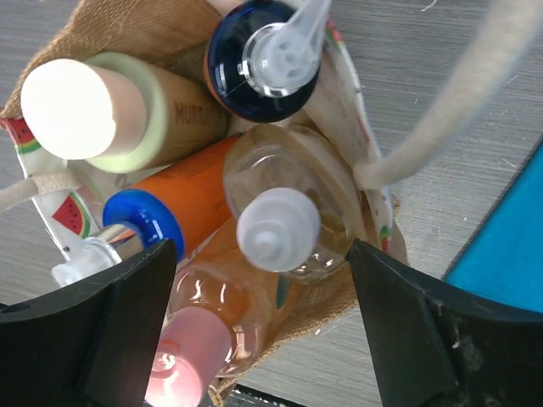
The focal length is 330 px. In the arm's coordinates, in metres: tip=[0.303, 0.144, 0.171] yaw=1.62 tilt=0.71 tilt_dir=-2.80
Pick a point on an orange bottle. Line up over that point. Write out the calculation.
Orange bottle: pixel (229, 307)
Where the gripper would land: (307, 192)
Offset right in the picture ≈ -0.012 m
Offset up in the picture ≈ -0.026 m
Picture right, in the arm's axes = (cos(yaw), sin(yaw)) = (cos(1.62), sin(1.62)) = (-0.049, 0.999)
Picture up, in the arm's axes = (-sin(yaw), cos(yaw)) = (-0.999, -0.049)
Move = offset right * picture right + offset up * picture up = -0.012 * (-0.049, 0.999) + (-0.026) * (-0.999, -0.049) = (0.027, -0.011) m
Target = tip + move = (0.303, 0.144) + (0.027, -0.011) = (0.330, 0.133) m
Distance to move = sqrt(0.027^2 + (-0.011)^2) = 0.029 m
Lined up before the move (within 0.02 m)? 0.029 >= 0.02, so no
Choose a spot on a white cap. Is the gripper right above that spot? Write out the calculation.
White cap: pixel (277, 231)
Where the gripper would land: (307, 192)
Offset right in the picture ≈ 0.013 m, ignoring height (the point only appears left of the landing spot because of the viewpoint)
Offset up in the picture ≈ 0.016 m, ignoring height (the point only appears below the landing spot because of the viewpoint)
Picture right, in the arm's axes = (cos(yaw), sin(yaw)) = (cos(1.62), sin(1.62)) = (-0.049, 0.999)
Picture up, in the arm's axes = (-sin(yaw), cos(yaw)) = (-0.999, -0.049)
Move = offset right * picture right + offset up * picture up = 0.013 * (-0.049, 0.999) + 0.016 * (-0.999, -0.049) = (-0.017, 0.012) m
Target = tip + move = (0.303, 0.144) + (-0.017, 0.012) = (0.286, 0.156) m
Distance to move = sqrt((-0.017)^2 + 0.012^2) = 0.021 m
Lined up (within 0.02 m)? 0.021 >= 0.02, so no
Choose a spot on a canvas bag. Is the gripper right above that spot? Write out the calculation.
Canvas bag: pixel (165, 33)
Where the gripper would land: (307, 192)
Offset right in the picture ≈ -0.082 m
Offset up in the picture ≈ 0.113 m
Picture right, in the arm's axes = (cos(yaw), sin(yaw)) = (cos(1.62), sin(1.62)) = (-0.049, 0.999)
Picture up, in the arm's axes = (-sin(yaw), cos(yaw)) = (-0.999, -0.049)
Move = offset right * picture right + offset up * picture up = -0.082 * (-0.049, 0.999) + 0.113 * (-0.999, -0.049) = (-0.109, -0.087) m
Target = tip + move = (0.303, 0.144) + (-0.109, -0.087) = (0.194, 0.057) m
Distance to move = sqrt((-0.109)^2 + (-0.087)^2) = 0.139 m
Lined up (within 0.02 m)? 0.139 >= 0.02, so no
